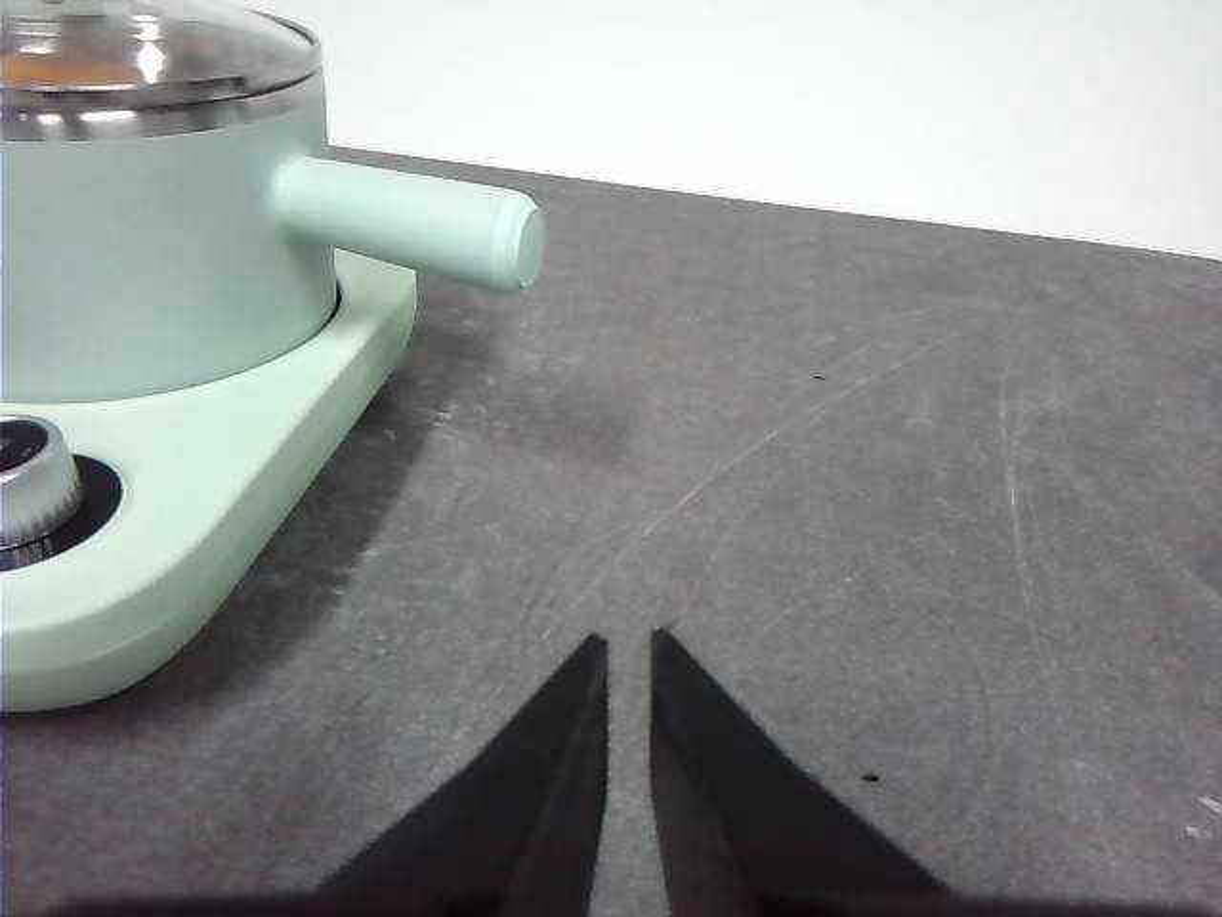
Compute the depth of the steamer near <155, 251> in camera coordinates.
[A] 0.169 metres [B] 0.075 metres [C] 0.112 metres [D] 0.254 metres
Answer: D
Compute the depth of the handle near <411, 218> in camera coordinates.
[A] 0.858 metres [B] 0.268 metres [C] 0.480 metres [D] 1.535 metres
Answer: B
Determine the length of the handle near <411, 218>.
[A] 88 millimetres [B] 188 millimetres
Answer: A
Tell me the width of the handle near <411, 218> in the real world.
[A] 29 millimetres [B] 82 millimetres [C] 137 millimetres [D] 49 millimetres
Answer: A
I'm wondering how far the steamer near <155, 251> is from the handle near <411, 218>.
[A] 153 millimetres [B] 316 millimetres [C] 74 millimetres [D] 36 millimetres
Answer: C
